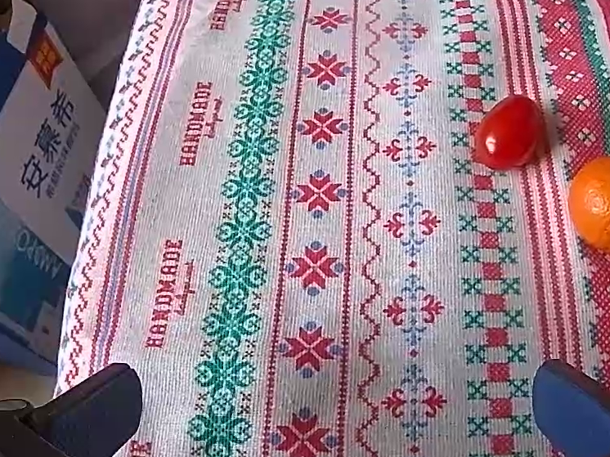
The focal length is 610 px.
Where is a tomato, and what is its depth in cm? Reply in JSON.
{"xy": [509, 134], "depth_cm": 20.1}
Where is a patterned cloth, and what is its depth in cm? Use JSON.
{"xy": [332, 304], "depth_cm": 19.2}
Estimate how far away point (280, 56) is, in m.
0.245
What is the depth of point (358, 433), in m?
0.170
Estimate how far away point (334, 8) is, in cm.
25.8
